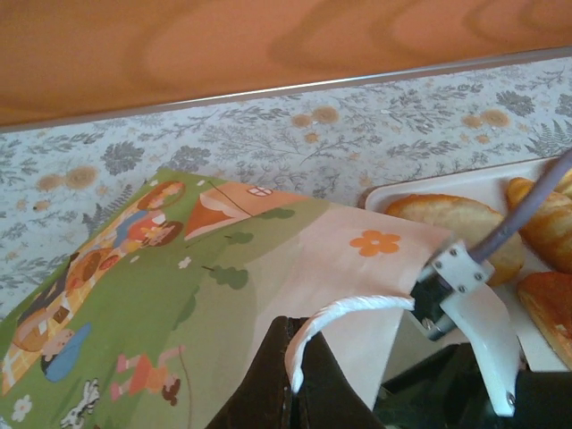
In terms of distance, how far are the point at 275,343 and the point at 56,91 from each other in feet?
1.964

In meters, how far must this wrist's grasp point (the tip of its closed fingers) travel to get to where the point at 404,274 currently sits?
0.079

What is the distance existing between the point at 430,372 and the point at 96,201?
16.50 inches

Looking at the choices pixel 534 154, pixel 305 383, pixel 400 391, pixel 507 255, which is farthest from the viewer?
pixel 534 154

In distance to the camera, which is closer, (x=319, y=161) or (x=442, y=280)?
(x=442, y=280)

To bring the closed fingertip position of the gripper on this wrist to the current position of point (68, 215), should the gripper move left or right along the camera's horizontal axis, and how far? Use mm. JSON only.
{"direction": "left", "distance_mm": 271}

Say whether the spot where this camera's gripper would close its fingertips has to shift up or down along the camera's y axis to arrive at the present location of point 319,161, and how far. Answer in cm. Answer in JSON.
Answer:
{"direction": "up", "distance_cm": 10.5}

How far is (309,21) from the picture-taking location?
1.717ft

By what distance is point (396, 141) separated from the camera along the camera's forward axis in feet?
1.641

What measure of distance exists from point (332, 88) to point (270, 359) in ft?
1.829

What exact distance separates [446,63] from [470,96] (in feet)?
0.359

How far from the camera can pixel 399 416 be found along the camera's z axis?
0.578ft

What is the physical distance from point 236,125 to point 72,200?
242 mm

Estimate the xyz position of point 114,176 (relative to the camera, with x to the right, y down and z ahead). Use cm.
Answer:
(-22.9, -5.0, 46.4)

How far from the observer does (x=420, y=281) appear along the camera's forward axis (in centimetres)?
16.4

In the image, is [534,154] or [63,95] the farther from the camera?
[63,95]

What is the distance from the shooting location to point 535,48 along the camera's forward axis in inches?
25.70

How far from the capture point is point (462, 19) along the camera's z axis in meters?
0.574

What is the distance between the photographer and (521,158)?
0.482 meters

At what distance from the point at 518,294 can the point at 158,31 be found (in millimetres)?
558

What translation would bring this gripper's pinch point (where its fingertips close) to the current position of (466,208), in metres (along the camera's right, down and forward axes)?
(0.183, -0.038, 0.260)

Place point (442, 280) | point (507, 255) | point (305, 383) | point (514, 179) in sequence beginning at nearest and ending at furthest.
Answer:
point (305, 383)
point (442, 280)
point (507, 255)
point (514, 179)

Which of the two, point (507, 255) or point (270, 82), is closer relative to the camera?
point (507, 255)

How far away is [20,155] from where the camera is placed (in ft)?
1.590

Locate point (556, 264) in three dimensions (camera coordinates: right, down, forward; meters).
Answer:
(0.297, 0.057, 0.379)

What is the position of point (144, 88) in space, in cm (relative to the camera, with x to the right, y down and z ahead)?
(-22.4, -19.6, 54.6)

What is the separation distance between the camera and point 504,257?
0.350m
